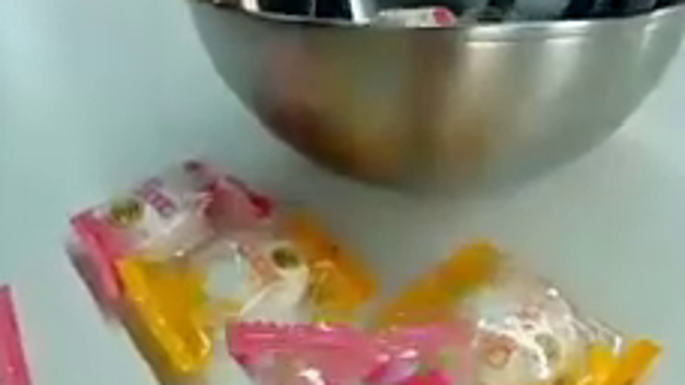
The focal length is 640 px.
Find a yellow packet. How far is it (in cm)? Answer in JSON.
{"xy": [554, 365], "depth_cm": 15.0}
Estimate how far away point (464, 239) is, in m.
0.224
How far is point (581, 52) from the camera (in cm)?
16.1
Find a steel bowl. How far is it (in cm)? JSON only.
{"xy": [313, 40], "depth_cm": 16.4}
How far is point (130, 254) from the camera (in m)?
0.196
